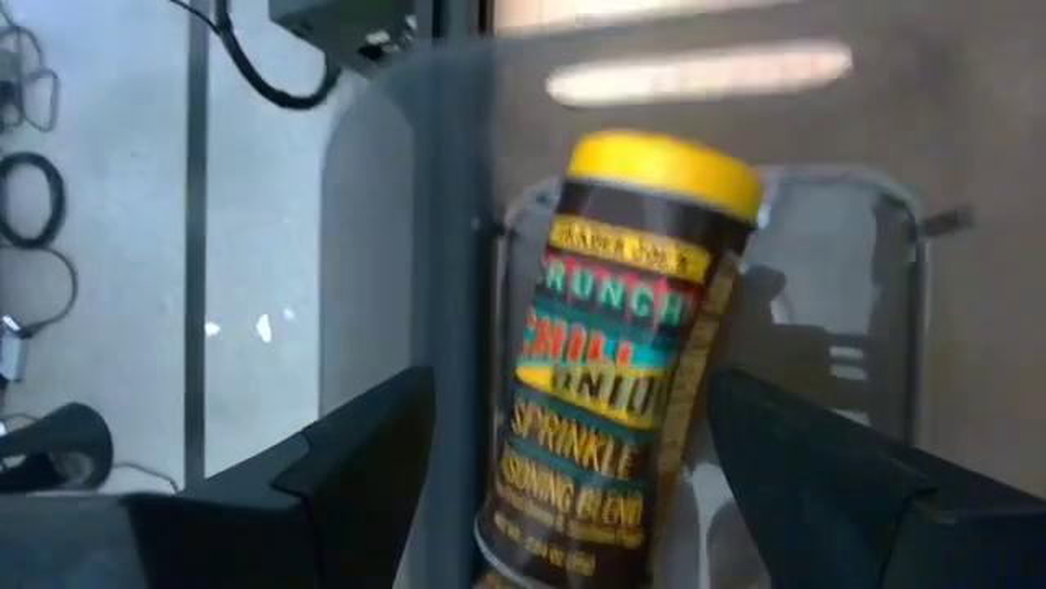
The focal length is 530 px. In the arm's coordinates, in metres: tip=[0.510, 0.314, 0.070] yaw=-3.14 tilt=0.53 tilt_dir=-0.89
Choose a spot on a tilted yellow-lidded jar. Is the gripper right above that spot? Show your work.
Tilted yellow-lidded jar: at (630, 328)
Spot straight below the gripper: (585, 388)
Error right in the image ≈ 0.010 m
Error up in the image ≈ 0.014 m
Image right, in the arm's axes = (cos(yaw), sin(yaw)) = (cos(-3.14), sin(-3.14)) = (-1.000, -0.002)
Image up, in the arm's axes = (-sin(yaw), cos(yaw)) = (0.002, -1.000)
Move = error right × image right + error up × image up = 0.010 × (-1.000, -0.002) + 0.014 × (0.002, -1.000) = (-0.010, -0.014) m
New position = tip + move = (0.510, 0.314) + (-0.010, -0.014) = (0.500, 0.300) m
Distance to move = √((-0.010)² + (-0.014)²) = 0.017 m
Lined up (within 0.02 m)? 0.017 < 0.02, so yes
